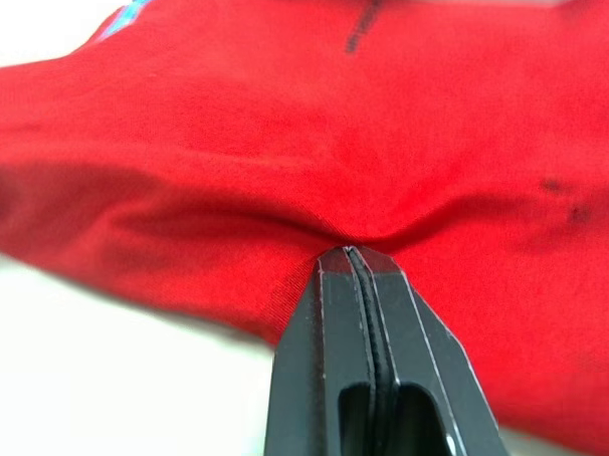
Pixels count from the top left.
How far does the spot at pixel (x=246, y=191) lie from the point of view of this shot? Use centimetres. 9.6 cm
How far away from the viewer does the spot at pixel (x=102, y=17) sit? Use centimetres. 20.1 cm
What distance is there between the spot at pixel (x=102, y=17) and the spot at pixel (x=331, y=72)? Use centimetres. 14.3 cm
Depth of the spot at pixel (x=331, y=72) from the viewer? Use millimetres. 134 mm
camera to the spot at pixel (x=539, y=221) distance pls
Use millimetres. 95 mm
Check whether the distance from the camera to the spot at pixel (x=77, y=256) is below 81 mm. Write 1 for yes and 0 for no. 0
